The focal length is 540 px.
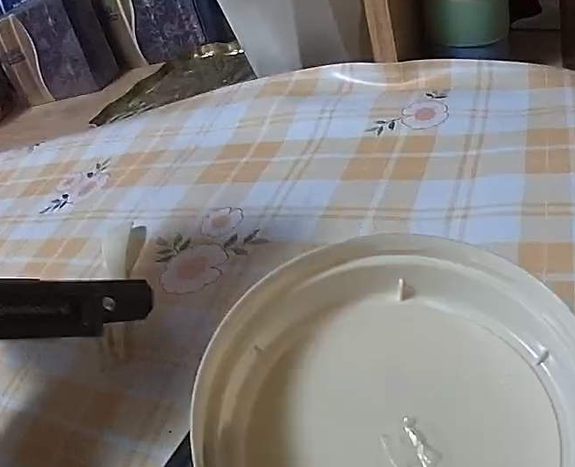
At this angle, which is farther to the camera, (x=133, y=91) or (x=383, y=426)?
(x=133, y=91)

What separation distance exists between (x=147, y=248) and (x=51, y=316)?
0.132m

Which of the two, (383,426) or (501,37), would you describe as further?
(501,37)

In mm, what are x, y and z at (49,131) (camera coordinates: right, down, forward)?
(-327, -140, 680)

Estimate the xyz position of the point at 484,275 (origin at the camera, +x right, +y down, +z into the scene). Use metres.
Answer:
(0.046, 0.010, 0.121)

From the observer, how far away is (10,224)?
41.8 centimetres

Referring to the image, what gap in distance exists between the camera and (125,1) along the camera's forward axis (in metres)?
0.690

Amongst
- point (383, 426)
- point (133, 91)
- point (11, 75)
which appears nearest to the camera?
point (383, 426)

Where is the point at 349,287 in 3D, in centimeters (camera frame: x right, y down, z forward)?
(1.5, 1.3, 13.0)

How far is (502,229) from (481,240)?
0.013 m

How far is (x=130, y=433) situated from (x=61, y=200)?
25.7 cm

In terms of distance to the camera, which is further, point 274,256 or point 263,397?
point 274,256

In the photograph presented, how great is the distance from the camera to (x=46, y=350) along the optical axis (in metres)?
0.275

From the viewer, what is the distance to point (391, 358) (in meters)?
0.122

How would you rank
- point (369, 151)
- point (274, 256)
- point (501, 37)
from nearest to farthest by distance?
point (274, 256)
point (369, 151)
point (501, 37)

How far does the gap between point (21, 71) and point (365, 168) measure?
726 mm

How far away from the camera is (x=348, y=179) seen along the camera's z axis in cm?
31.3

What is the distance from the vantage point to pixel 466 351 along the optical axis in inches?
4.66

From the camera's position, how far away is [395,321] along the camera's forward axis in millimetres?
128

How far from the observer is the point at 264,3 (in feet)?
1.376

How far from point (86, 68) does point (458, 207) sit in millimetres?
646

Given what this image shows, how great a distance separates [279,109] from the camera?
0.403m

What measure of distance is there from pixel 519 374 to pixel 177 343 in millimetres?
174
